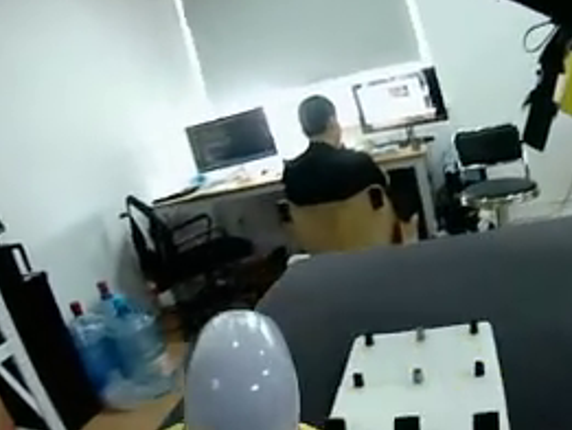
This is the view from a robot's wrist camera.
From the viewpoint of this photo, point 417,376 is 41 cm away.
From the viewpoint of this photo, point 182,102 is 332 cm away.
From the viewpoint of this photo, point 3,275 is 168 cm away.
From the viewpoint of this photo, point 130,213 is 246 cm away.
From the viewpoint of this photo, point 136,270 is 267 cm away.
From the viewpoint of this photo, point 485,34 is 260 cm away.
